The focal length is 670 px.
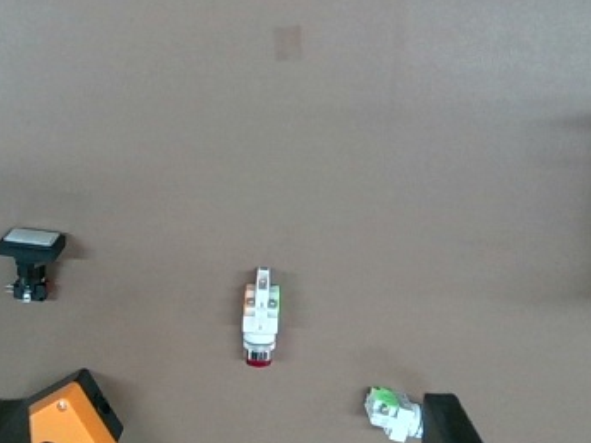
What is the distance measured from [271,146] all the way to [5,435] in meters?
0.456

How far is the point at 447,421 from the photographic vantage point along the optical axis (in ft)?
0.455

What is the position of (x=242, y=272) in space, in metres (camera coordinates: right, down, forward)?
(-0.048, 0.045, 0.601)

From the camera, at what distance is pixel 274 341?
2.015 feet

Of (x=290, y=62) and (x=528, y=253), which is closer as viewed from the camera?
(x=290, y=62)

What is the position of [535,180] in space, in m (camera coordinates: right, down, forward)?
(0.213, -0.037, 0.596)

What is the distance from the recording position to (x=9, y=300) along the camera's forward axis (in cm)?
59.6

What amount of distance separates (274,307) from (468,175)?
20.6cm

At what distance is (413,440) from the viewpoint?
2.091ft

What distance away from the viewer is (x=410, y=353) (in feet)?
2.041

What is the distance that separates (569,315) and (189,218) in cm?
35.6

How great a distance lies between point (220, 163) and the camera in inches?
22.85

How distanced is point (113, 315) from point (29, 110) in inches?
7.77

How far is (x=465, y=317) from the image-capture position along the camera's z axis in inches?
24.31

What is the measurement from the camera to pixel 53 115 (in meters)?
0.566

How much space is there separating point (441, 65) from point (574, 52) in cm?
11.8

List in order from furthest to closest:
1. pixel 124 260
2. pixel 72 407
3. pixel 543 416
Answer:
pixel 543 416
pixel 124 260
pixel 72 407

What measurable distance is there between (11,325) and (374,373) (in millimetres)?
333

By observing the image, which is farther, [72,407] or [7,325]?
[7,325]

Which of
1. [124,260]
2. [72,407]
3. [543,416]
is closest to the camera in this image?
[72,407]

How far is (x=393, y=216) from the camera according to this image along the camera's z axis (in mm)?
596

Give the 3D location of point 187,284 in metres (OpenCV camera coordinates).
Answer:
(-0.097, 0.056, 0.601)
